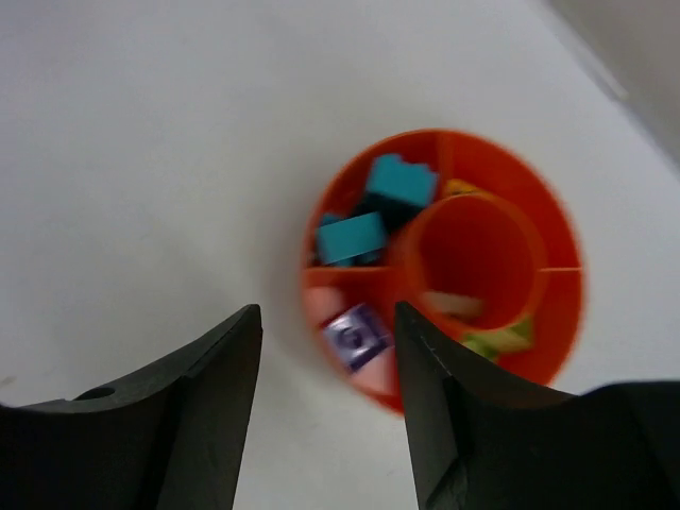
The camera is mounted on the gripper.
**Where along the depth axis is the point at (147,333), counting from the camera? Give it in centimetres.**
26.4 cm

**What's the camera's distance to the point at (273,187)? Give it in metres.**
0.296 m

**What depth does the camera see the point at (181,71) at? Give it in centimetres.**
30.0 cm

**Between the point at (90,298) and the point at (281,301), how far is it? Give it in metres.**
0.119 m

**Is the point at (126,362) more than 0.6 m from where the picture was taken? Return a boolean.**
false

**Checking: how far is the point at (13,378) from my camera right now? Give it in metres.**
0.246 m

